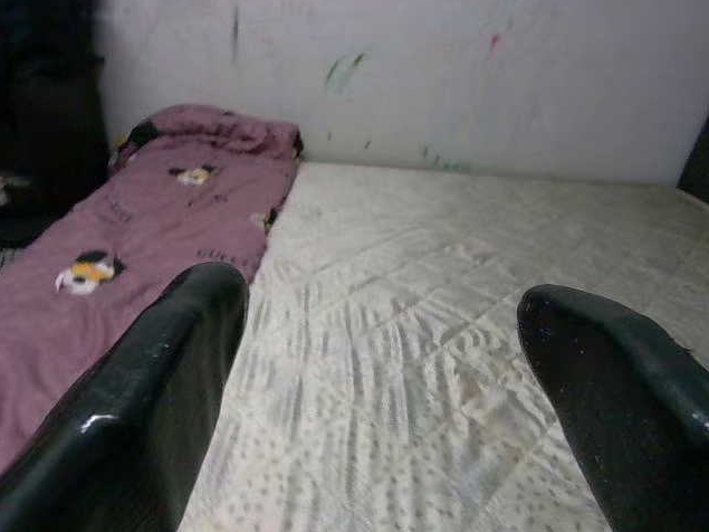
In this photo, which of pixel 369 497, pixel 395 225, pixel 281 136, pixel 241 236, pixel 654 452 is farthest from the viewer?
pixel 281 136

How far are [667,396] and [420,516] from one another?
17.99 inches

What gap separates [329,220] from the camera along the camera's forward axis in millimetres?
1019

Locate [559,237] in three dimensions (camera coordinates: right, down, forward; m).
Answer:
(0.481, -0.067, 1.049)

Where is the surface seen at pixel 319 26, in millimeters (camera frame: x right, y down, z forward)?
(-94, -649, 1211)

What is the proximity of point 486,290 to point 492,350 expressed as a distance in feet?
0.552

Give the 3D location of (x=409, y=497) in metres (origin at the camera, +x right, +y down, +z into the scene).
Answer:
(0.057, 0.242, 0.468)

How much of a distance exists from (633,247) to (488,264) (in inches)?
16.03

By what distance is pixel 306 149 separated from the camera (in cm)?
136.6

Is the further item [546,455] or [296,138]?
[296,138]

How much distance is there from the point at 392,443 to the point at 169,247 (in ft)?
1.783

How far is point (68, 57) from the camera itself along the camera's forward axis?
97.1 cm

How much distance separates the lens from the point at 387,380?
0.612 m

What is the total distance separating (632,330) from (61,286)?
0.823m

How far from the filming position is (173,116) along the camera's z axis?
1253 mm

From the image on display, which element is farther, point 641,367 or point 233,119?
point 233,119

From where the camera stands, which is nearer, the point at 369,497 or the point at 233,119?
the point at 369,497

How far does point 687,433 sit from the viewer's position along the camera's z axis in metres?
0.057

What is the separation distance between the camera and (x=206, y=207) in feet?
3.166

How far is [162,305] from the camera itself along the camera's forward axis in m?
0.077

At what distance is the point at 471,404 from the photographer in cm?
58.7

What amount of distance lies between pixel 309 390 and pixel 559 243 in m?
0.721

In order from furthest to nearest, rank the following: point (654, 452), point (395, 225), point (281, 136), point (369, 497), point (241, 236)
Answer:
point (281, 136) > point (395, 225) > point (241, 236) > point (369, 497) > point (654, 452)
